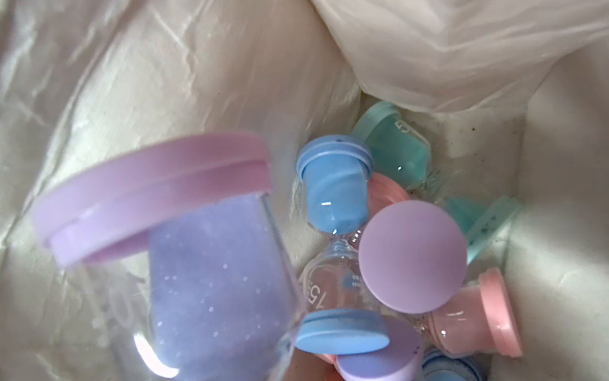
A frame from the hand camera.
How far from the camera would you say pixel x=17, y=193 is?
11cm.
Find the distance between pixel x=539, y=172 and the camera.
21cm.
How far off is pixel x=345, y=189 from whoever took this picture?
19cm.
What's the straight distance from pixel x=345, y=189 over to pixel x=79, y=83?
12cm.
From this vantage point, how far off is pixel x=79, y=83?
10cm.
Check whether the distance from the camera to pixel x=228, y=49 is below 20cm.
Yes.
